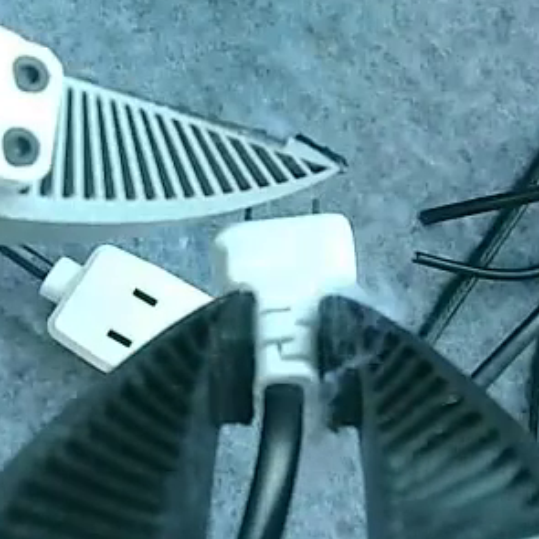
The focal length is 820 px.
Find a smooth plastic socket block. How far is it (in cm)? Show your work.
Location: (117, 306)
Edge pixels: (54, 338), (156, 266)
Size in the image = sqrt((156 - 54)^2 + (338 - 266)^2) = 125 px
Actual size ≈ 3.1 cm
Distance from the camera = focal length * actual size / size in the image = 820 * 3.1 / 125 = 20.3 cm
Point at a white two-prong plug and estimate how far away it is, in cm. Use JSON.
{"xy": [278, 258], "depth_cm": 12.8}
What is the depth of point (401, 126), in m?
0.249
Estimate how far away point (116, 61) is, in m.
0.243
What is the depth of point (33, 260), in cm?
23.1
